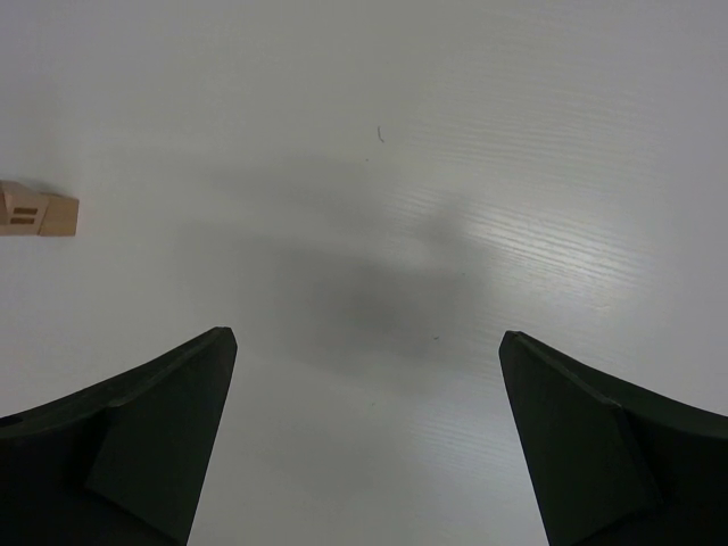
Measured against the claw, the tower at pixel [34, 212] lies left.
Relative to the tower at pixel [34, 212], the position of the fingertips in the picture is lower.
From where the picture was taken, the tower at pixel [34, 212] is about 32 cm away.
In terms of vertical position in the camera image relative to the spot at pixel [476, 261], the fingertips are further down.
